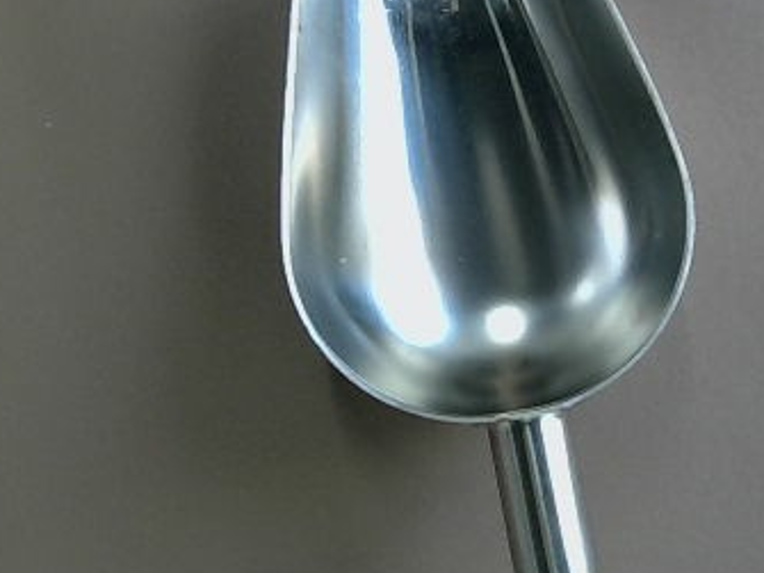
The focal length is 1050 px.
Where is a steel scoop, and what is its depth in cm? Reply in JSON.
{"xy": [500, 76], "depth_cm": 26.4}
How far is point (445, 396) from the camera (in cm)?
23.6
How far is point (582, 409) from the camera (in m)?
0.28
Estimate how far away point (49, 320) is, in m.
0.29
